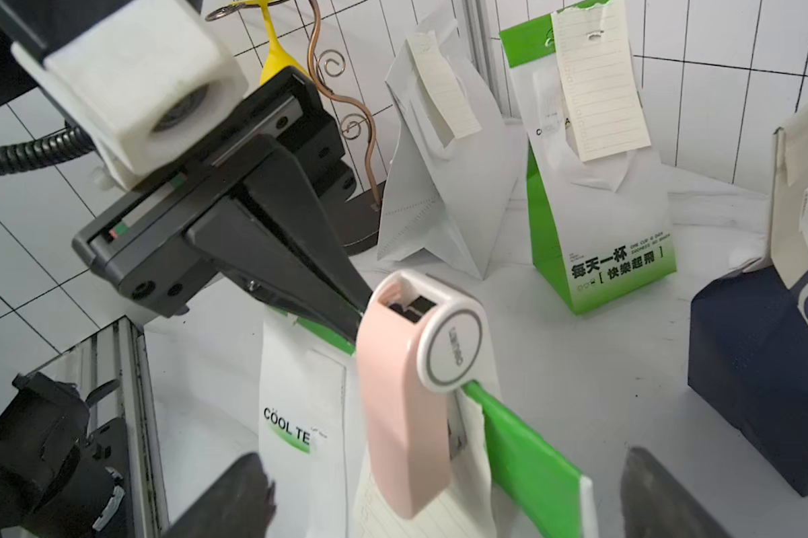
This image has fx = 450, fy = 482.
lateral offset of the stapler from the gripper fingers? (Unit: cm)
1.0 cm left.
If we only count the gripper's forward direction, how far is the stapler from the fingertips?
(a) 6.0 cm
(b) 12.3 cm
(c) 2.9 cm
(c) 2.9 cm
